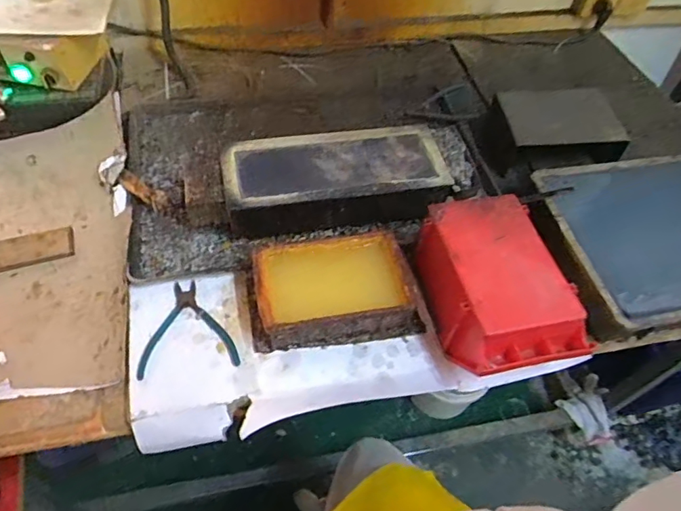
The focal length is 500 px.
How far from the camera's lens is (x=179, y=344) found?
26.40 inches

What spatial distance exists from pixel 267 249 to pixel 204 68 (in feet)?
1.902

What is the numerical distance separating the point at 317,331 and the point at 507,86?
2.899ft

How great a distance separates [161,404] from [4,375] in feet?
0.743

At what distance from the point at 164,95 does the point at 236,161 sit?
0.353 m

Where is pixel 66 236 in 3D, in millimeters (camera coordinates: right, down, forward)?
(-428, -30, 781)

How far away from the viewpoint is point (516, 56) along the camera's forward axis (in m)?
1.216

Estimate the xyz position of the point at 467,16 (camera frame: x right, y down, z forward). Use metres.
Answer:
(0.314, -0.589, 1.235)

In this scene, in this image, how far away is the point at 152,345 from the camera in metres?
0.667

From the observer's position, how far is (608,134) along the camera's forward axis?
0.960 m

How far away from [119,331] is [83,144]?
0.405 metres

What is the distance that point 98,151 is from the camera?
89.2 cm

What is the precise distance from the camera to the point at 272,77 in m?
1.093

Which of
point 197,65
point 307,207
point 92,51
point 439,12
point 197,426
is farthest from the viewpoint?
point 439,12

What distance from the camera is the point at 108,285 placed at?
734 millimetres

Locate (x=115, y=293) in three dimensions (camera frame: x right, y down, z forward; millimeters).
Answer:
(-316, 54, 704)

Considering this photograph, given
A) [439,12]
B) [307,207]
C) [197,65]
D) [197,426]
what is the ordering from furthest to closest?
[439,12] → [197,65] → [307,207] → [197,426]

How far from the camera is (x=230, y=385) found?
2.094ft

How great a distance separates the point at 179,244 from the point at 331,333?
281 mm

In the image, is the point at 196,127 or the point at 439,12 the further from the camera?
the point at 439,12

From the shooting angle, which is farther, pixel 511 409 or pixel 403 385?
pixel 511 409

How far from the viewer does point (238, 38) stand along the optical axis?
44.56 inches

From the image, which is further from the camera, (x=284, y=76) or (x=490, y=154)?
(x=284, y=76)
